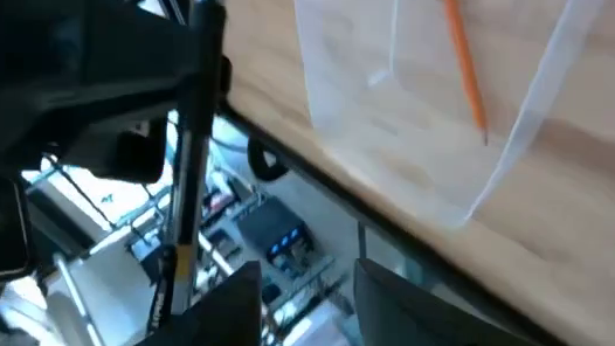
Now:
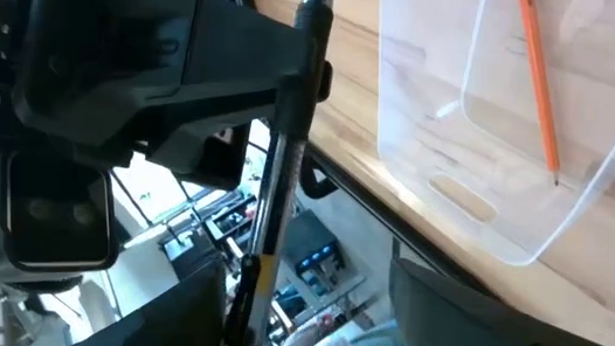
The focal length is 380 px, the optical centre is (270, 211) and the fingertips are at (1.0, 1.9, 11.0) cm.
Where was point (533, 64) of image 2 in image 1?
[452, 24]
